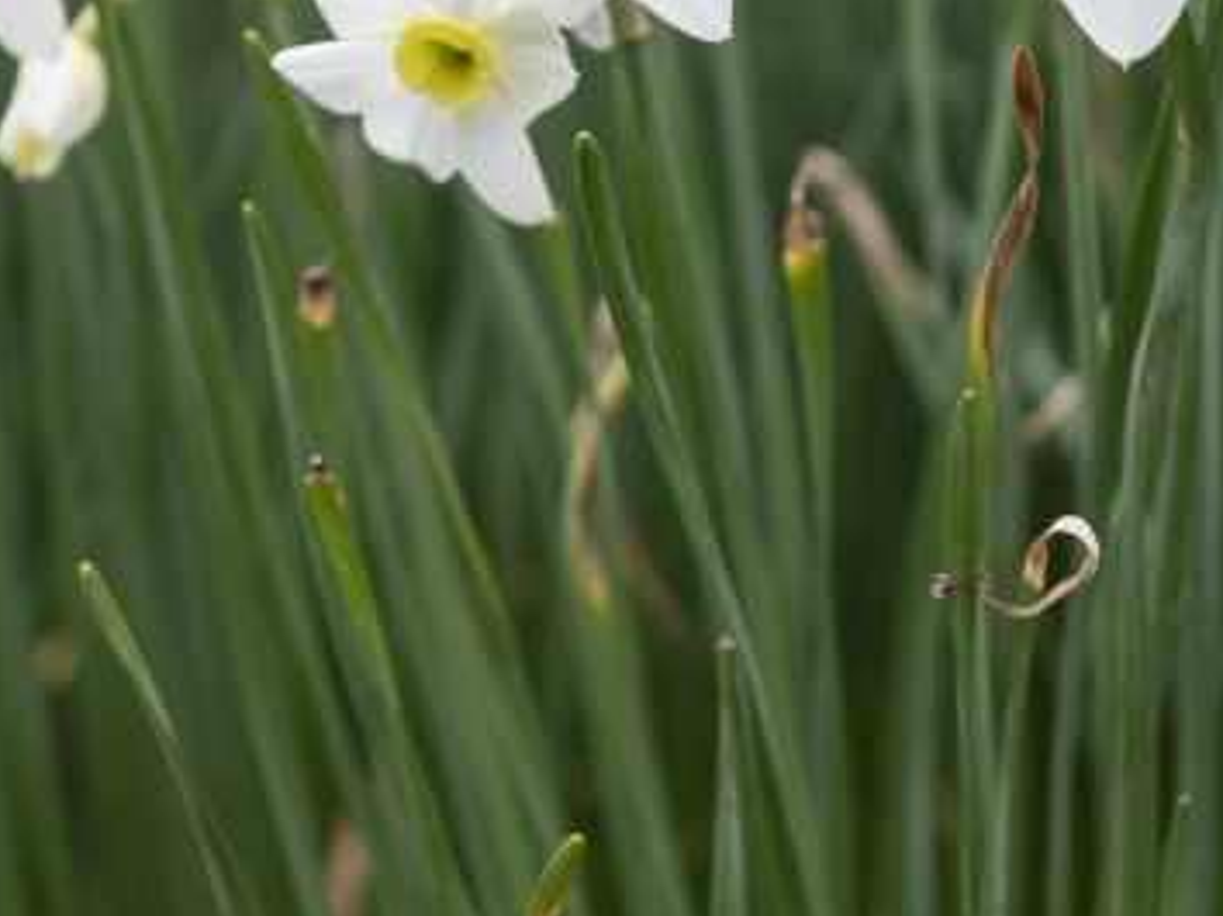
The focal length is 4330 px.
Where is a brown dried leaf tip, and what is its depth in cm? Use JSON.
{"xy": [1010, 222], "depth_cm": 57.4}
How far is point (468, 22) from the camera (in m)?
0.587
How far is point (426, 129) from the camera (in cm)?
59.5
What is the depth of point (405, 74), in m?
0.594
